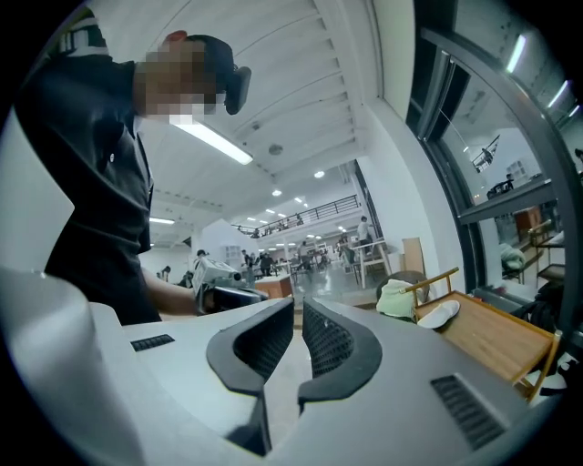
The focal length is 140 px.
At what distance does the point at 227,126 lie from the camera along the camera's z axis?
1.451m

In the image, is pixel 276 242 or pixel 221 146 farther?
pixel 276 242

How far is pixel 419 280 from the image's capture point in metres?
1.052

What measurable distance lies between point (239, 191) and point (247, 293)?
3457mm

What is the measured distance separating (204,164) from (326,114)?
7.038 ft

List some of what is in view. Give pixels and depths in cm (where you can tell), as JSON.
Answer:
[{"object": "white slipper", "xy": [444, 314]}, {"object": "low wooden counter", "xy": [496, 346]}, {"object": "pale green cloth", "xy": [396, 298], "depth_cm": 98.0}]

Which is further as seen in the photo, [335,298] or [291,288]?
[291,288]

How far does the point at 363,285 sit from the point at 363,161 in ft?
8.469

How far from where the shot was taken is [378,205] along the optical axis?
2.723 metres

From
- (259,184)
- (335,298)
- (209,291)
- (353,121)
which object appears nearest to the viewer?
(209,291)

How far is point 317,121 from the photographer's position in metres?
1.702

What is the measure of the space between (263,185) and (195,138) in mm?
1747

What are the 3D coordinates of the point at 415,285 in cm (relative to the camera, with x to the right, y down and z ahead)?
(66.7, 29.3, 59.2)

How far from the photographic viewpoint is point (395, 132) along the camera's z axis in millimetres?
984

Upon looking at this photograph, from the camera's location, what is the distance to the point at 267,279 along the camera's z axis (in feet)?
8.352

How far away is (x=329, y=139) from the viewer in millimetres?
2111

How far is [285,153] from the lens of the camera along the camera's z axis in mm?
2287

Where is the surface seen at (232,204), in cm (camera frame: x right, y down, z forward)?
(-172.5, -78.2, 355.1)
